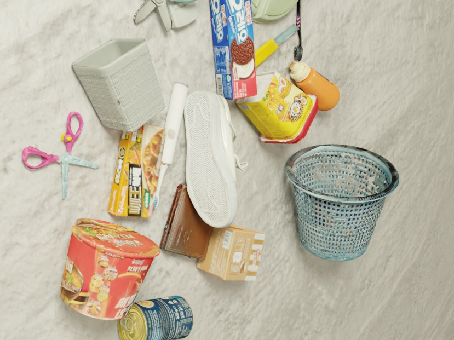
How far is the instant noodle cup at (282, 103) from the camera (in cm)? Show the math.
Edges: (237, 100), (300, 140)
Physical size parallel to the image plane: about 14.6 cm
Size in the image = sqrt((300 - 237)^2 + (140 - 100)^2) = 75 px
Focal length: about 500 px
Depth = focal length * physical size / size in the image = 500 * 14.6 / 75 = 97.3 cm
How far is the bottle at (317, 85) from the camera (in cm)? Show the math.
Edges: (292, 61), (334, 106)
Physical size parallel to the image plane: about 13.5 cm
Size in the image = sqrt((334 - 292)^2 + (106 - 61)^2) = 62 px
Depth = focal length * physical size / size in the image = 500 * 13.5 / 62 = 108.9 cm
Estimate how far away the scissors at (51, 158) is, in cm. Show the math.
Edges: (26, 167), (81, 115)
Physical size parallel to the image plane: about 11.1 cm
Size in the image = sqrt((81 - 26)^2 + (167 - 115)^2) = 76 px
Depth = focal length * physical size / size in the image = 500 * 11.1 / 76 = 73.0 cm
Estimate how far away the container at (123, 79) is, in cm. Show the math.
Edges: (102, 44), (144, 124)
Physical size parallel to the image plane: about 13.5 cm
Size in the image = sqrt((144 - 102)^2 + (124 - 44)^2) = 90 px
Depth = focal length * physical size / size in the image = 500 * 13.5 / 90 = 75.0 cm
